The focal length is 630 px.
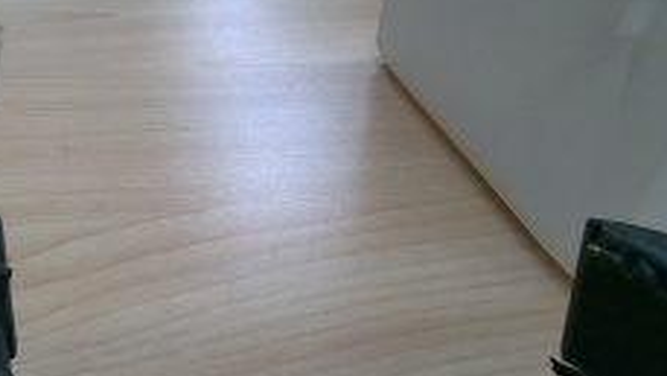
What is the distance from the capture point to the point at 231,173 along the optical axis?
0.686 ft

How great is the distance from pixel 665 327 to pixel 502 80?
0.133m

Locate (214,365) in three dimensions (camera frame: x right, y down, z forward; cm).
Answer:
(-2.9, 4.3, 14.7)

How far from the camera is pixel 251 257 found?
17.9cm

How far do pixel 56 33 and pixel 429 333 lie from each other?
0.210 metres

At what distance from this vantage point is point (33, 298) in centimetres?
15.3

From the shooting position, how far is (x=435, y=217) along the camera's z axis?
0.207 m

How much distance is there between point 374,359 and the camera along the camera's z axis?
0.157m

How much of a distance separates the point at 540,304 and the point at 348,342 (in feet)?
0.188

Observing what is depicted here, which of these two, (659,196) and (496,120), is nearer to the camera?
(659,196)

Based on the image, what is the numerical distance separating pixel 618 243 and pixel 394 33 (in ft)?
0.624

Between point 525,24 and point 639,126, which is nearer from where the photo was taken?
point 639,126

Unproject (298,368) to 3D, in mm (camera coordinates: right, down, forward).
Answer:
(-9, 44, 151)

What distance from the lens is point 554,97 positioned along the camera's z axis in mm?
187

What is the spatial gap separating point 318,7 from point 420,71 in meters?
0.099

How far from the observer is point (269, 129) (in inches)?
9.21

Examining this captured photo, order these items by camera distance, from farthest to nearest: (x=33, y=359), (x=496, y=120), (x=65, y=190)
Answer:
(x=496, y=120) > (x=65, y=190) > (x=33, y=359)

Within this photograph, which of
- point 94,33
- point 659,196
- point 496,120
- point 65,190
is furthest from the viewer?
point 94,33

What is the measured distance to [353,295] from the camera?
0.570ft

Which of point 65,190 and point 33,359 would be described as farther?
point 65,190

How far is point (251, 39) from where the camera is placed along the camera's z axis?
292 mm

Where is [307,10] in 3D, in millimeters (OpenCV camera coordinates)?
(-15, -88, 326)

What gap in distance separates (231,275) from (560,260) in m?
0.094
